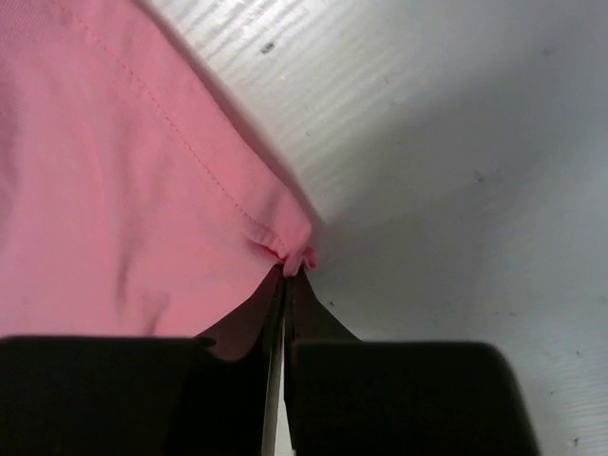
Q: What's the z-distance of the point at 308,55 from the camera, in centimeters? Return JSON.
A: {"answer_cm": 10.3}
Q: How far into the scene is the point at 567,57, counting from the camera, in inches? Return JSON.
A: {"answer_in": 3.6}
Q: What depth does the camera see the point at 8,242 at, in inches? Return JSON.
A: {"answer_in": 6.8}
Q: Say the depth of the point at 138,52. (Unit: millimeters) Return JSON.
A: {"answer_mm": 112}
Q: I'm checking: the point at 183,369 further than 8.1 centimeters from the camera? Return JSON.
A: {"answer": false}
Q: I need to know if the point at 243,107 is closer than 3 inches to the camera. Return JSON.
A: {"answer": false}
